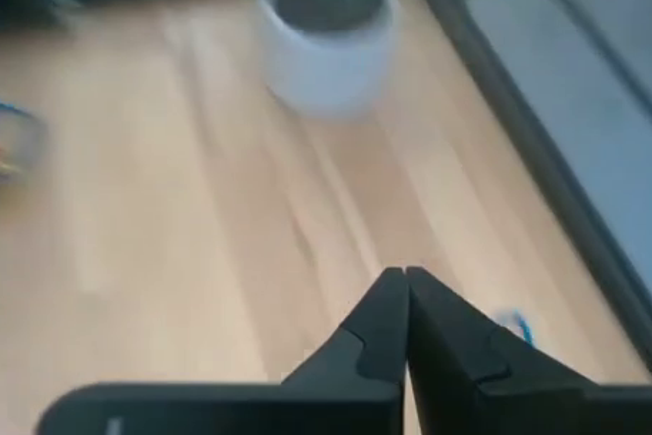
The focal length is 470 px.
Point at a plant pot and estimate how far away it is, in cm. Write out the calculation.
Location: (326, 66)
Endpoints: (260, 39), (394, 39)
Span in pixels = 394 - 260 = 134 px
Physical span ≈ 9.7 cm
Distance = focal length × physical span / span in pixels = 470 × 9.7 / 134 = 34.0 cm
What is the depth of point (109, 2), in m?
0.381
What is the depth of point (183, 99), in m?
0.351
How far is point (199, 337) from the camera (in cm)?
28.0
